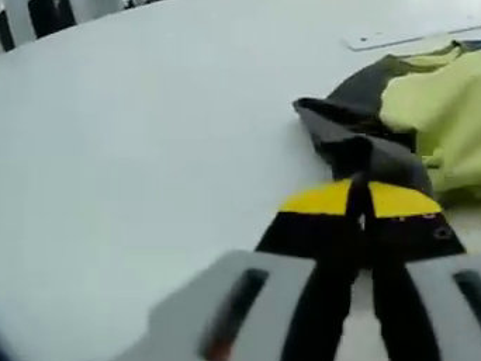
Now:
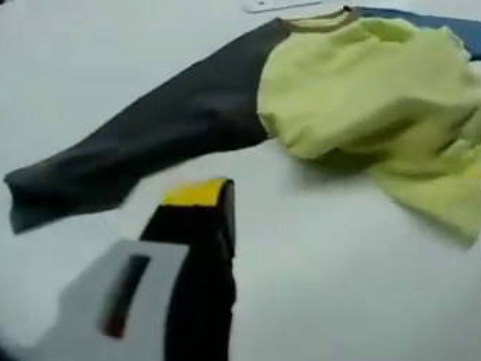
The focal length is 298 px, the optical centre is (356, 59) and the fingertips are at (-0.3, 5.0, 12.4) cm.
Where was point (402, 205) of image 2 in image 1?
out of view
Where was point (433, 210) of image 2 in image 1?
out of view
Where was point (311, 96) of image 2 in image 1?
[434, 135]
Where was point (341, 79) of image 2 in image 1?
[463, 123]
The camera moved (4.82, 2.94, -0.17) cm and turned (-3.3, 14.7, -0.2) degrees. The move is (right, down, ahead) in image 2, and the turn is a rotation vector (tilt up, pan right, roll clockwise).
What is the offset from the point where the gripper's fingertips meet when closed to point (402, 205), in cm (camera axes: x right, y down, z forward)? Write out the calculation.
Same point in image 1: out of view, so can't triangulate
Depth by eye ~ 19.4 cm
Right of the camera ~ 3.3 cm
Down from the camera ~ 10.5 cm
Offset = (right, down, depth) - fingertips = (3.3, 10.5, 19.4) - (-0.3, 5.0, 12.4) = (3.6, 5.5, 7.0) cm
Between the fingers? no
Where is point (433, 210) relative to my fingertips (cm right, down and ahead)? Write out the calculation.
Same point in image 1: out of view, so can't triangulate
Depth by eye ~ 18.8 cm
Right of the camera ~ 5.5 cm
Down from the camera ~ 10.8 cm
Offset = (right, down, depth) - fingertips = (5.5, 10.8, 18.8) - (-0.3, 5.0, 12.4) = (5.8, 5.8, 6.4) cm
Between the fingers? no
